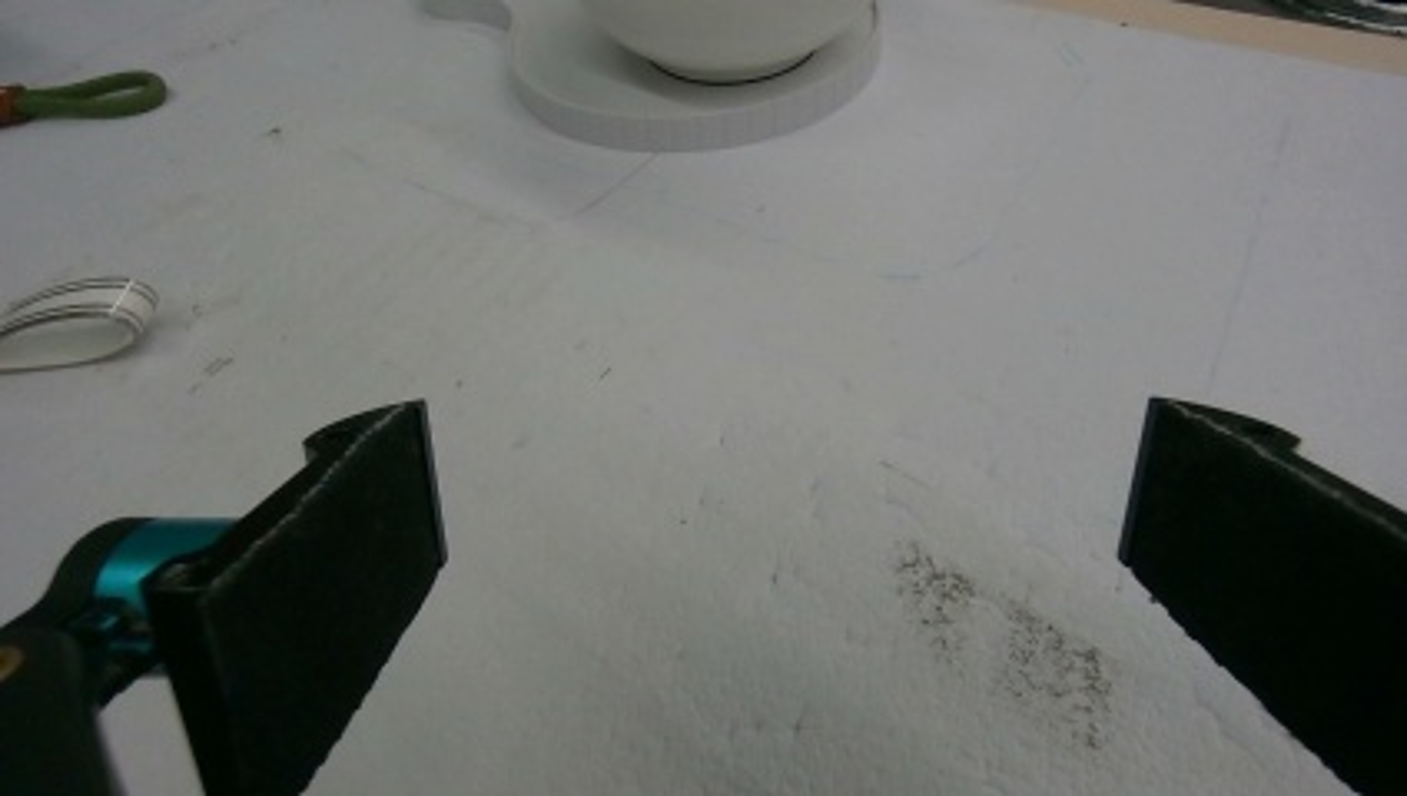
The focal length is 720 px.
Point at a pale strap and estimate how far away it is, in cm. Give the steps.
Position in the image: (74, 313)
Edges: (75, 280), (81, 362)
Size in pixels = sqrt((81 - 75)^2 + (362 - 280)^2) = 82 px
Actual size: about 2.7 cm
Depth = focal length * actual size / size in pixels = 720 * 2.7 / 82 = 23.7 cm
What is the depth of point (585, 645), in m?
0.162
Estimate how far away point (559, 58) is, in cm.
31.1
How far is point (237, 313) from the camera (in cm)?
24.5
